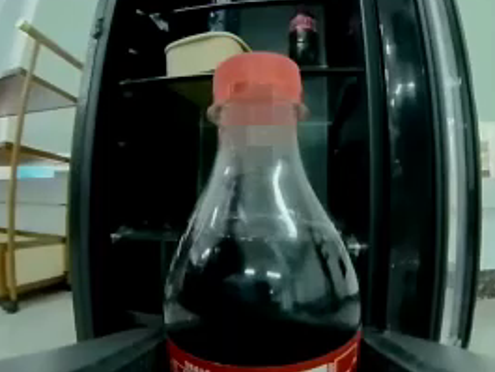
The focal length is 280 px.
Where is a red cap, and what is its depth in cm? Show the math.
Location: (253, 77)
Edge pixels: (213, 78), (299, 78)
Apparent size = 299 - 213 = 86 px
True size ≈ 2.4 cm
Distance = focal length * true size / apparent size = 280 * 2.4 / 86 = 7.8 cm
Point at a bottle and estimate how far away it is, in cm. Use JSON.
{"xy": [260, 296], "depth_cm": 6.0}
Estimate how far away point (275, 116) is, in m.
0.073
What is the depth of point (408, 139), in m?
0.226
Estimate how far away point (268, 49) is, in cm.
61.8
